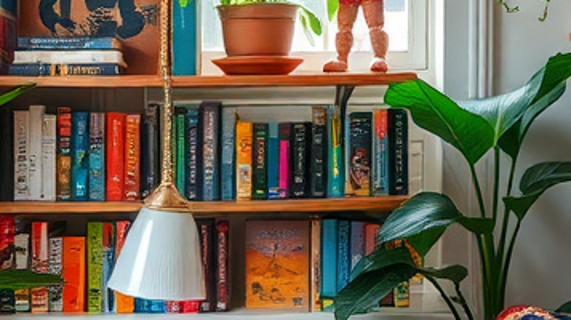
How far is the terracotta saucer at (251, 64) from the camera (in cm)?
281.4
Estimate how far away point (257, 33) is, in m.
2.81
